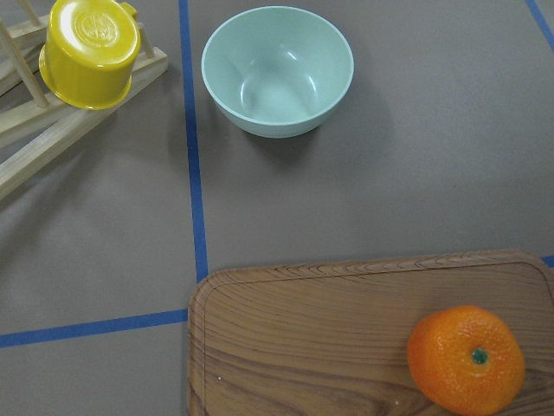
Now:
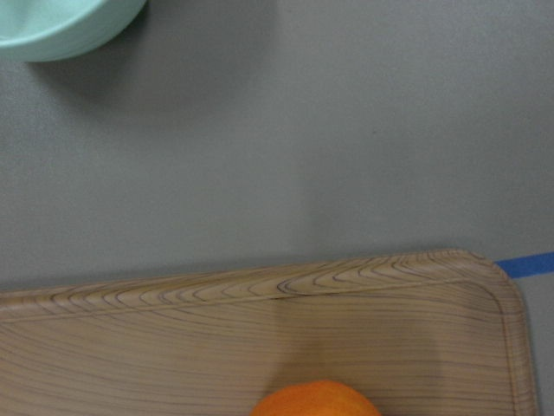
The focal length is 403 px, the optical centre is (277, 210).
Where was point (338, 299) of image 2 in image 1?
[451, 271]
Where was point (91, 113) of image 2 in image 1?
[288, 170]
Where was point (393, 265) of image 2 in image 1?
[479, 254]
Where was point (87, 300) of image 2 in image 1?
[299, 270]
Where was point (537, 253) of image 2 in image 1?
out of view
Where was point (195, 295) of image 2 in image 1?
[366, 268]
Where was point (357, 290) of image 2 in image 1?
[462, 266]
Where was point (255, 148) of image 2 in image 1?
[387, 192]
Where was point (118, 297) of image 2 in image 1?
[318, 268]
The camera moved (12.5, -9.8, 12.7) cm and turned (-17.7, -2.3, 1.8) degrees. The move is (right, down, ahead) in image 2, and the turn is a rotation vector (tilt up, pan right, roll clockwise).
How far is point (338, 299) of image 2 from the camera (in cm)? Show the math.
Same point in image 1: (451, 271)
Lens distortion: small
With the camera's turn undone = (451, 271) rotated by (17.7, 2.3, -1.8) degrees = (471, 140)
Parallax in y = 140 - 299 = -159 px
Pixels from centre = 140 - 210 = -70 px
Depth = (focal length × move down - pixels from centre × move ahead) / parallax = (403 × (-9.8) - (-70) × 12.7) / (-159) = (-3949.4 - (-889)) / (-159) = -3060.4 / (-159) = 19.2 cm
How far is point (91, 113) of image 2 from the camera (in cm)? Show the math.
Same point in image 1: (288, 170)
Lens distortion: small
With the camera's turn undone = (288, 170) rotated by (17.7, 2.3, -1.8) degrees = (303, 35)
Parallax in x = 303 - 91 = 212 px
Pixels from centre = 303 - 277 = 26 px
Depth = (focal length × move right - pixels from centre × move ahead) / parallax = (403 × 12.5 - 26 × 12.7) / 212 = (5037.5 - 330.2) / 212 = 4707.3 / 212 = 22.2 cm
